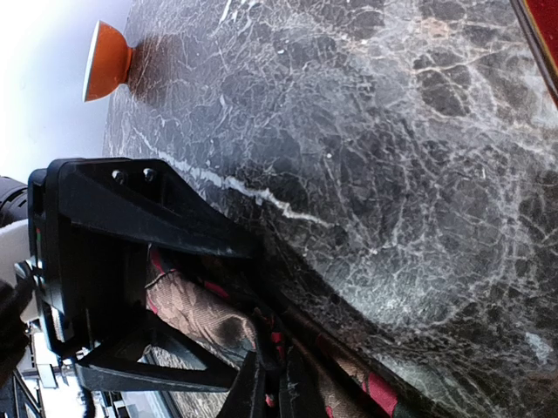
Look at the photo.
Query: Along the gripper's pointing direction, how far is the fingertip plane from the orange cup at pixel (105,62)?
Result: 290 mm
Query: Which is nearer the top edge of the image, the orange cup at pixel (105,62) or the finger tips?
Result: the orange cup at pixel (105,62)
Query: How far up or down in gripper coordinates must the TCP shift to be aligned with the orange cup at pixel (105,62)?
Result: 123 mm up
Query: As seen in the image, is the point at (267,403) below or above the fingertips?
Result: below
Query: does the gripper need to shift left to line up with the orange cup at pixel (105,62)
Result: yes
